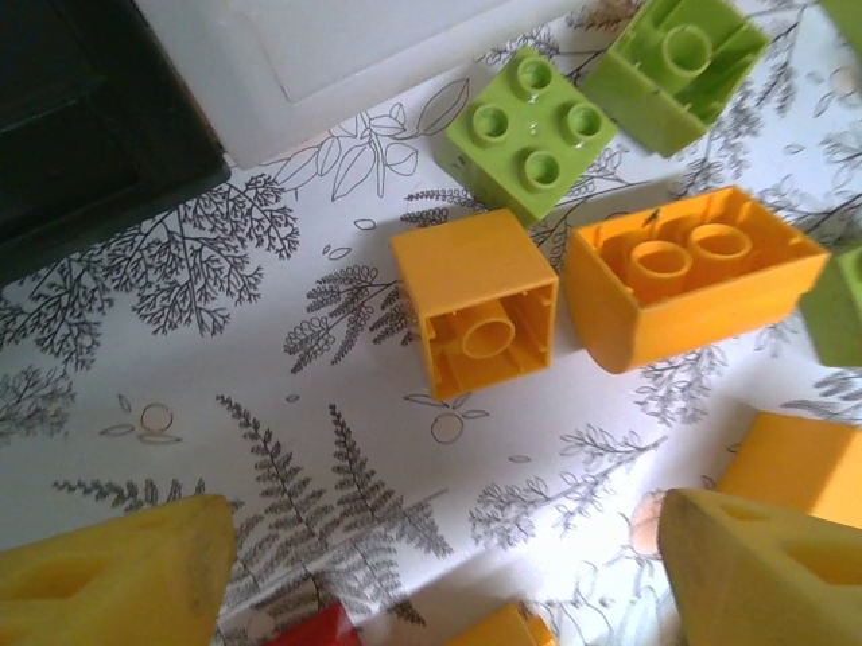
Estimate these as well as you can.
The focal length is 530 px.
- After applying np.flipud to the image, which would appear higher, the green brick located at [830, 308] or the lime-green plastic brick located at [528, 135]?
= the green brick
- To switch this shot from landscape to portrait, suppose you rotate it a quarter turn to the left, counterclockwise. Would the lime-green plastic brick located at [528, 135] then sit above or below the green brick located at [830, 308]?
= below
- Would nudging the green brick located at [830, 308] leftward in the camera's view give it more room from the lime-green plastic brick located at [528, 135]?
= no
